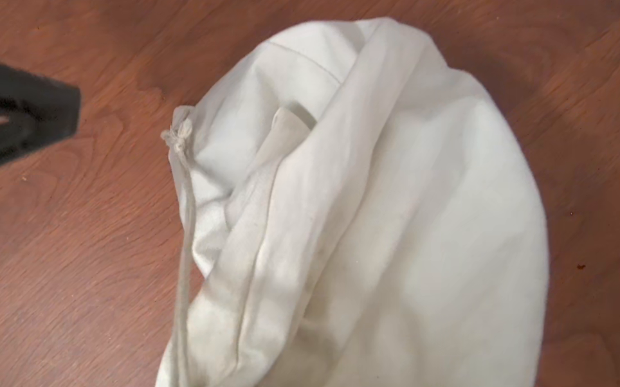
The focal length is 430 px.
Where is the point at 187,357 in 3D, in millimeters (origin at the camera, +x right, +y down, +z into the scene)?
(-29, 36, 97)

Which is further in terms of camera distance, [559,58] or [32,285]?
[559,58]

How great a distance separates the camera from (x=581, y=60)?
30.2 centimetres

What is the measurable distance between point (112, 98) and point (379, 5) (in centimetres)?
18.2

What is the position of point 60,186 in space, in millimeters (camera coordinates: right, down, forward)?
(-167, -5, 260)

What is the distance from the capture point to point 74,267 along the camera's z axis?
0.253 m

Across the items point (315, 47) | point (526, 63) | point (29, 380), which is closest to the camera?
point (315, 47)

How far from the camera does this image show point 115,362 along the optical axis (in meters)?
0.247

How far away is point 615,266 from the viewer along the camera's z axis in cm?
28.3

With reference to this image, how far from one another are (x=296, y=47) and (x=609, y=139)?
0.204 meters

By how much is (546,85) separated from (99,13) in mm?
286

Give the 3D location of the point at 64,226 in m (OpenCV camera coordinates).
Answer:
(-0.161, 0.020, 0.256)

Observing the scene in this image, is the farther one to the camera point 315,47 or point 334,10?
point 334,10

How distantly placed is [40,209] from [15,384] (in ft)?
0.352

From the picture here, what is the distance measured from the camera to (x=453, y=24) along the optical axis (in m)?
0.300

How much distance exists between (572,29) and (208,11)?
218 millimetres

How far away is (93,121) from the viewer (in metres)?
0.269

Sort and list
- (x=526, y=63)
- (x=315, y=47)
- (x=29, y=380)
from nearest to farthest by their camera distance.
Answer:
(x=315, y=47) → (x=29, y=380) → (x=526, y=63)

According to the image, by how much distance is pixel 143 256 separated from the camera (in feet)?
0.848

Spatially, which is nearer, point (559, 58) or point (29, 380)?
point (29, 380)

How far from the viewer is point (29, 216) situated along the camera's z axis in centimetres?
25.5

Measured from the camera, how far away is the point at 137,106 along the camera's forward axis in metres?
0.274

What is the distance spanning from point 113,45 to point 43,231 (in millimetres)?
129
